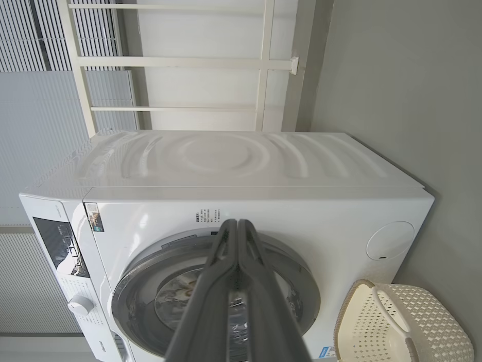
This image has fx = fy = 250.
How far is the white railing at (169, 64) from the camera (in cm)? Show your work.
Actual span ≈ 86.4 cm
Edge pixels: (72, 68), (297, 60)
Apparent span = √((297 − 72)² + (68 − 60)²) = 225 px
Depth = focal length × actual span ÷ apparent span = 250 × 86.4 ÷ 225 = 96.0 cm
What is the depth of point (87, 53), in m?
1.048
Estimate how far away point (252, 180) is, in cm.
49.7
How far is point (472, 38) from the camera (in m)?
0.402
